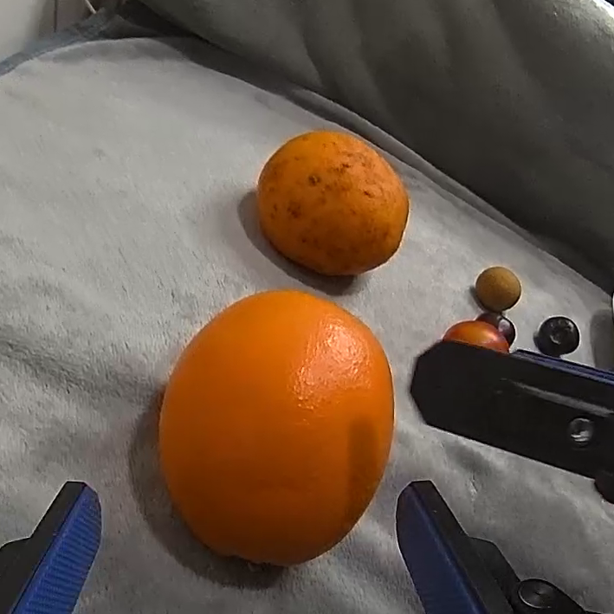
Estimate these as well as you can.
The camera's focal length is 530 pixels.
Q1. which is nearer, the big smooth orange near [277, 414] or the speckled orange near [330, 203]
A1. The big smooth orange

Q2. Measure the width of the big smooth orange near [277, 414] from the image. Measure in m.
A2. ~0.060 m

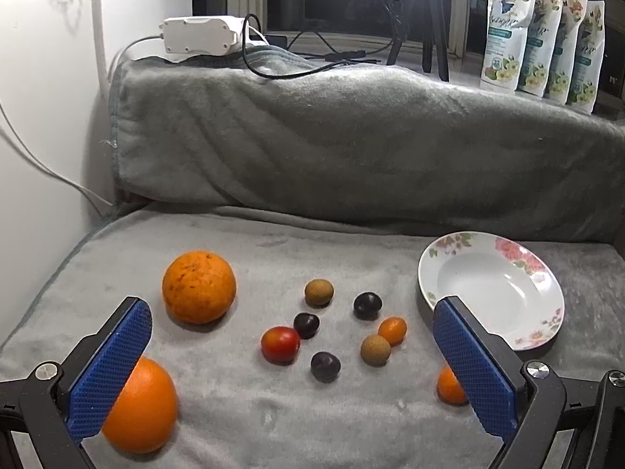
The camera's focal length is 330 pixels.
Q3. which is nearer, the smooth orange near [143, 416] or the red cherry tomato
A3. The smooth orange

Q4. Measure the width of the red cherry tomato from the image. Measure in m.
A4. ~0.033 m

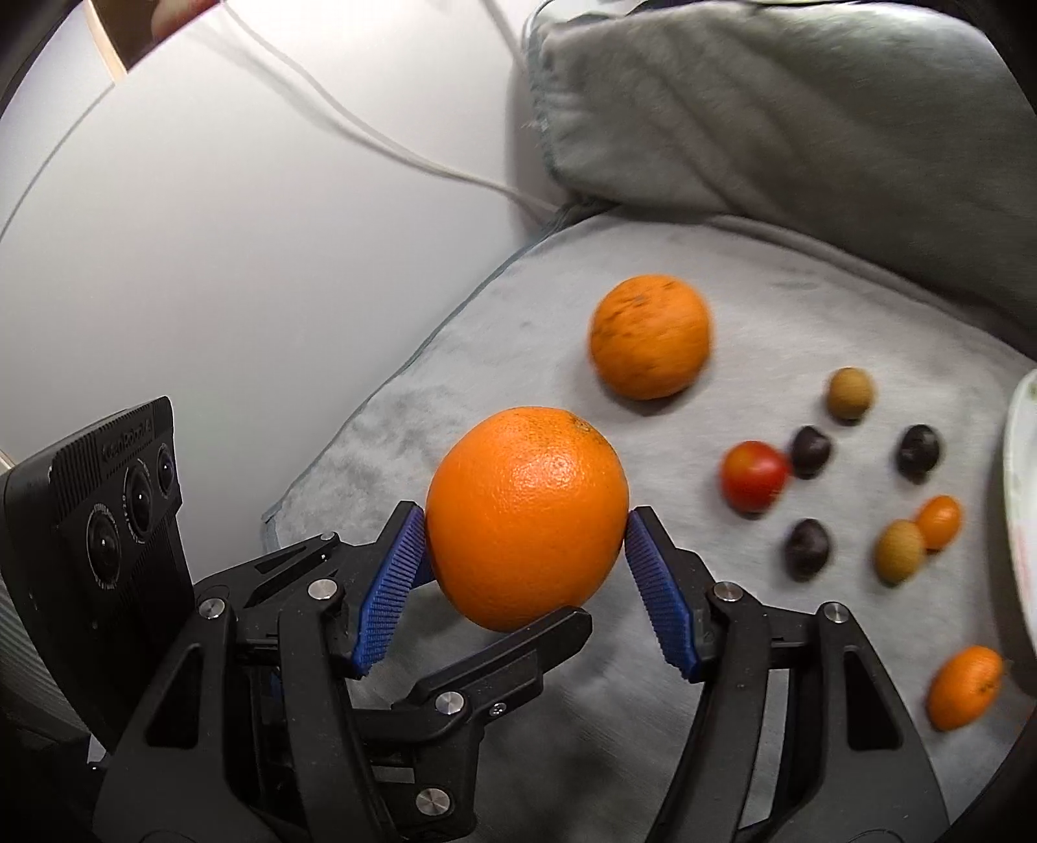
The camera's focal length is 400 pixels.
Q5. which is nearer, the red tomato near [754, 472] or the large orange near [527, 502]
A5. The large orange

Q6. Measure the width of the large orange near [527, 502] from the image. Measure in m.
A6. ~0.061 m

